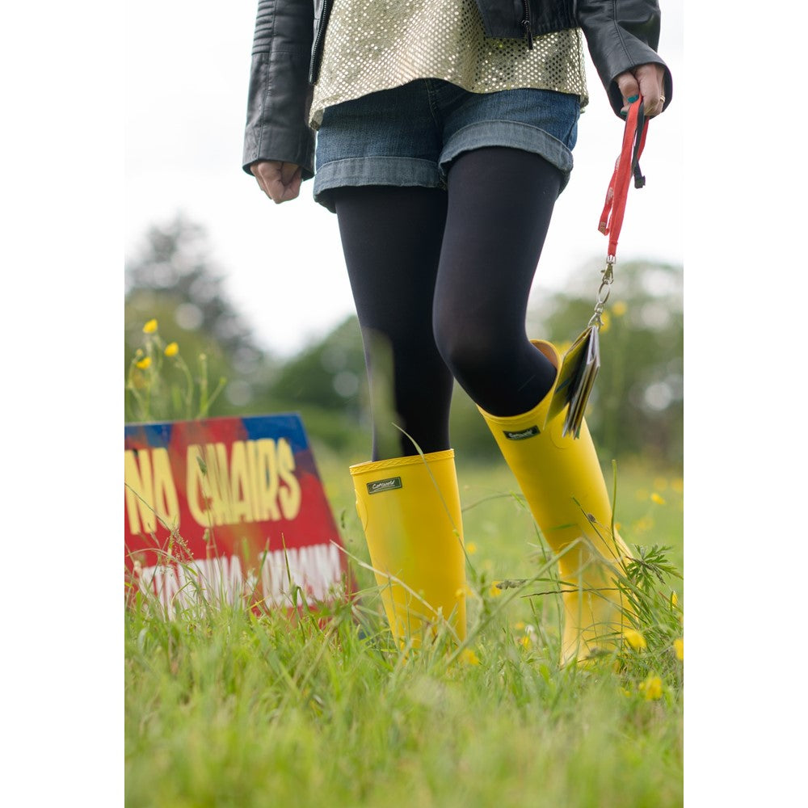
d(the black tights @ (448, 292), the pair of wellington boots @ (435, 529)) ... 0.34 m.
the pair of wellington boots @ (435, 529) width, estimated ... 0.32 m.
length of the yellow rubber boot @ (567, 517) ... 0.40 m.
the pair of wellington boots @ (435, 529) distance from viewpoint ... 1.64 m.
